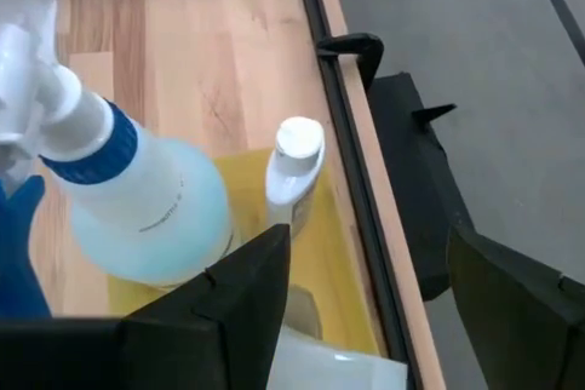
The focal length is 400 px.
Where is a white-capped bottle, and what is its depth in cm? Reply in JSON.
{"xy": [294, 172], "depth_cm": 23.8}
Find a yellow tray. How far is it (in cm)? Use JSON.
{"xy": [345, 256], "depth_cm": 38.7}
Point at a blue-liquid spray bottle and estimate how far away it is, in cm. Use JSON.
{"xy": [127, 201], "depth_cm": 17.0}
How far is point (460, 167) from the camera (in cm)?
136.7
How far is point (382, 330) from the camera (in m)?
0.365
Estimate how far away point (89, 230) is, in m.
0.211
